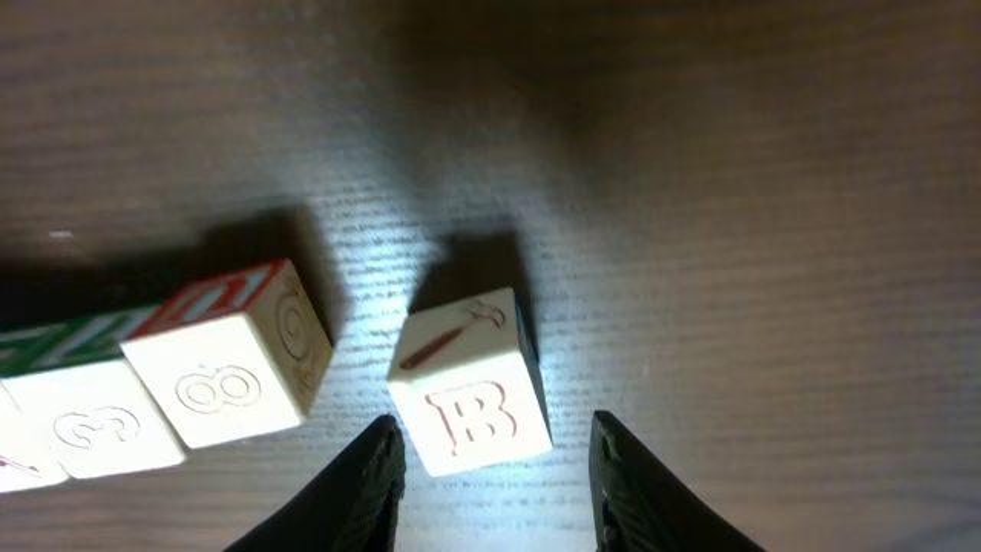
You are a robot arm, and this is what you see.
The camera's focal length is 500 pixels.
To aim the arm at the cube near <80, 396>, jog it 90 millimeters to the left and 1 millimeter up.
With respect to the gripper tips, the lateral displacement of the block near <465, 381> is 4 millimeters to the left.
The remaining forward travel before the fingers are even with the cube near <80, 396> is 16 millimeters.
